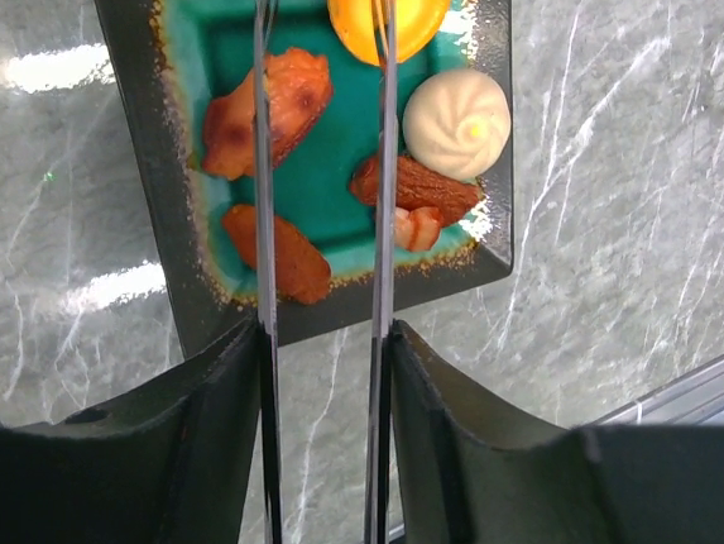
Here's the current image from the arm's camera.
What's the camera depth reading for the spot at pixel (x=667, y=85) (cm)?
=> 36.8 centimeters
What's the camera depth reading for the spot at pixel (x=604, y=175) (cm)?
=> 36.8 centimeters
What's the camera depth reading for the spot at pixel (x=200, y=347) (cm)?
=> 24.9 centimeters
What's the camera depth reading for the spot at pixel (x=444, y=504) (cm)?
=> 6.2 centimeters
What's the camera depth reading for the spot at pixel (x=364, y=189) (cm)?
=> 26.4 centimeters
What's the camera depth reading for the spot at pixel (x=226, y=276) (cm)?
=> 25.4 centimeters
